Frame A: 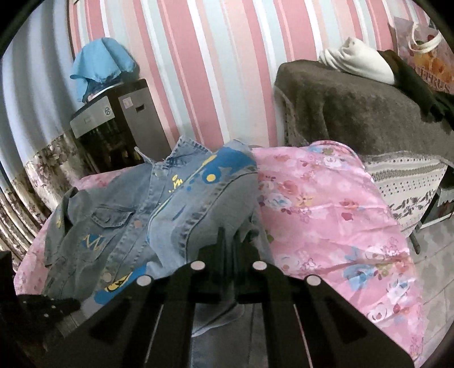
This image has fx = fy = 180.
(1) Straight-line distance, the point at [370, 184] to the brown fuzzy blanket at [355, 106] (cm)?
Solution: 17.6
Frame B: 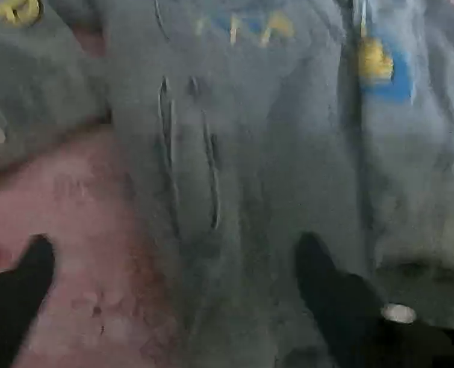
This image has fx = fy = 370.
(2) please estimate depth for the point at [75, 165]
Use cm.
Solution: 20.3
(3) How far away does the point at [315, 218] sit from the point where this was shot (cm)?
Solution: 19.0
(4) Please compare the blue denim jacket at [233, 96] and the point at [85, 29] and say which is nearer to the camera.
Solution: blue denim jacket at [233, 96]
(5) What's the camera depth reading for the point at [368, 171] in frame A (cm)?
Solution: 36.2
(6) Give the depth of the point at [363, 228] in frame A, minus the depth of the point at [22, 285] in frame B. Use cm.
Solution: 9.9
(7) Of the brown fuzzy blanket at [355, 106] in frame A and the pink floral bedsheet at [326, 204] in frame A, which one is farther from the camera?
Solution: brown fuzzy blanket
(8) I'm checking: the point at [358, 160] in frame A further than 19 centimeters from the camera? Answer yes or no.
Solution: Yes
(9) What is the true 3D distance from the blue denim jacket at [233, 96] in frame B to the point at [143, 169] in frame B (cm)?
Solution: 7.7
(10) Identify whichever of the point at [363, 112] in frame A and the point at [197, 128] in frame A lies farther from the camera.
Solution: point at [197, 128] in frame A
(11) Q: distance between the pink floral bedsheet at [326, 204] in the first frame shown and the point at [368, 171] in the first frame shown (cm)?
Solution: 27.8
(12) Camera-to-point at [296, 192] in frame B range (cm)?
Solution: 19.5
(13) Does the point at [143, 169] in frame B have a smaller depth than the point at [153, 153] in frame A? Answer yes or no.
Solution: Yes
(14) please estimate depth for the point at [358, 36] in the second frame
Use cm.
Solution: 30.1
